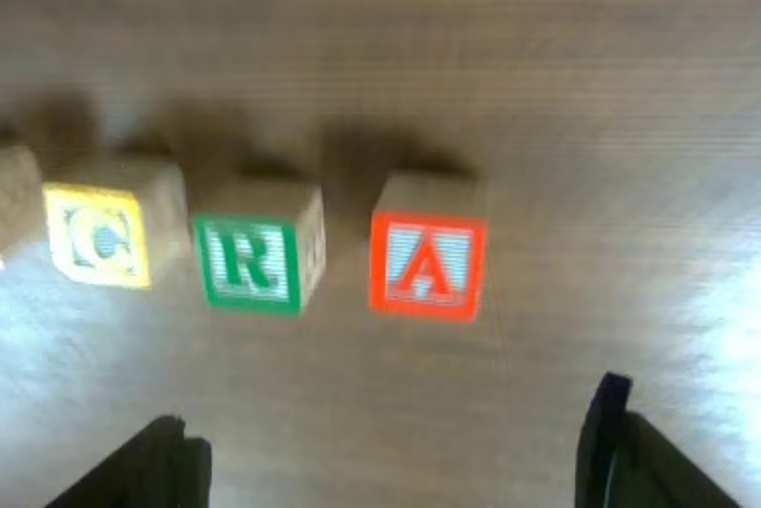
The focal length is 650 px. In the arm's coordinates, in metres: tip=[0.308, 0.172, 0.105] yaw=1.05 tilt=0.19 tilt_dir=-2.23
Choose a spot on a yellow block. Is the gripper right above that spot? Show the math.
Yellow block: at (92, 215)
Spot straight below the gripper: (415, 230)
Offset right in the image ≈ -0.093 m
Offset up in the image ≈ -0.004 m
Image right, in the arm's axes = (cos(yaw), sin(yaw)) = (cos(1.05), sin(1.05)) = (0.498, 0.867)
Image up, in the arm's axes = (-sin(yaw), cos(yaw)) = (-0.867, 0.498)
Move = offset right × image right + offset up × image up = -0.093 × (0.498, 0.867) + (-0.004) × (-0.867, 0.498) = (-0.043, -0.083) m
Target = tip + move = (0.308, 0.172) + (-0.043, -0.083) = (0.265, 0.089) m
Distance to move = √((-0.043)² + (-0.083)²) = 0.093 m
Lined up (within 0.02 m)? 0.093 ≥ 0.02, so no
